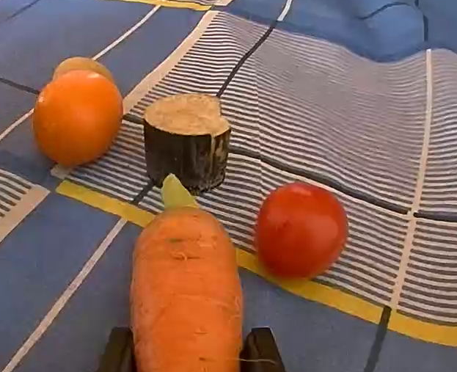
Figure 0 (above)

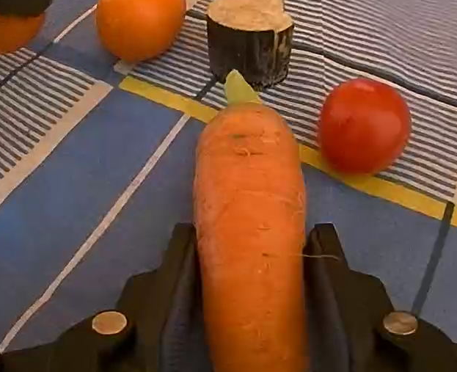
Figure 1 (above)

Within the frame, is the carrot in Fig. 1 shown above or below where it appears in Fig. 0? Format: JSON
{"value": "above"}
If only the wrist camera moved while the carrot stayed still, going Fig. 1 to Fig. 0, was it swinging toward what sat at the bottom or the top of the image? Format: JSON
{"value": "the top"}
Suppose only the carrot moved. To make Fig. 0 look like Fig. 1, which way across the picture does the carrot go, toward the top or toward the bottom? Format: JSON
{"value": "toward the top"}
